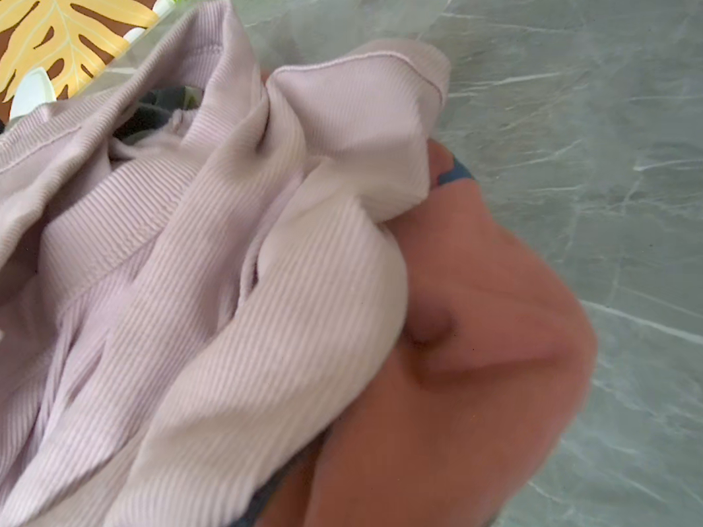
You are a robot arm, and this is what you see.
The spot at (11, 86) — depth, in mm? -> Approximately 463mm
Please tell me whether the spot at (126, 341) or the spot at (676, 82) is farther from the camera. -> The spot at (676, 82)
Estimate the camera's range to the spot at (622, 33). Use mm. -> Approximately 285mm
Could you estimate how far the spot at (554, 202) is from the camera, in mm? -> Approximately 265mm
What's the distance from my viewpoint to the spot at (88, 198), in mm? -> Approximately 125mm
Straight-line distance, the spot at (622, 33) to the spot at (88, 198), in mm? -> Approximately 283mm
What is the depth value of the spot at (457, 20), in mm? -> Approximately 323mm
I'd like to know the distance between the spot at (11, 86) and the spot at (676, 82). Use mm. -> Approximately 597mm
